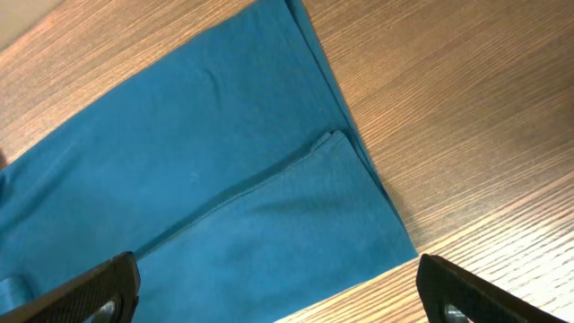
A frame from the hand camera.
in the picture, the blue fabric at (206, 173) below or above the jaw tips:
above
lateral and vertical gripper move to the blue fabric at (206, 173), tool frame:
left: 94 millimetres and down: 87 millimetres
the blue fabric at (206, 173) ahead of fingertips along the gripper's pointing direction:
237 millimetres
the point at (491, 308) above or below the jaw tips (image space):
below
